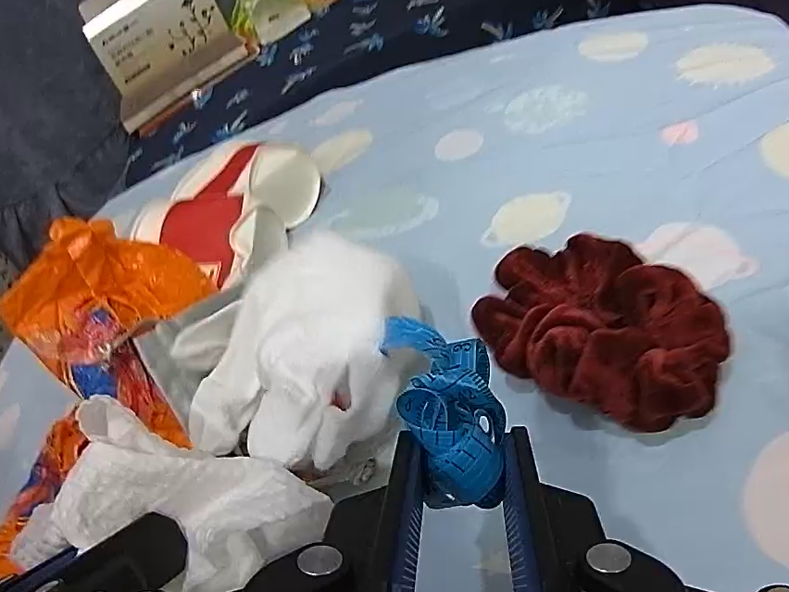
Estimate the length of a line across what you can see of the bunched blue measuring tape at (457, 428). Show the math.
Physical span ≈ 2.1 cm
Opposite edges: (403, 424), (495, 396)
Span in pixels = √((495 − 403)² + (424 − 396)²) = 96 px
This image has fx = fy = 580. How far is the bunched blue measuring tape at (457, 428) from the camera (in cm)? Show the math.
Depth = focal length × physical span / span in pixels = 580 × 2.1 / 96 = 12.7 cm
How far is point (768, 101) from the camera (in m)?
0.27
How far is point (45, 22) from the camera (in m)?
0.64
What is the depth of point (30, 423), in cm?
30.2
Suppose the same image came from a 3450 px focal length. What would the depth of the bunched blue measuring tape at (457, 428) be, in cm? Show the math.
Depth = focal length × physical span / span in pixels = 3450 × 2.1 / 96 = 75.5 cm
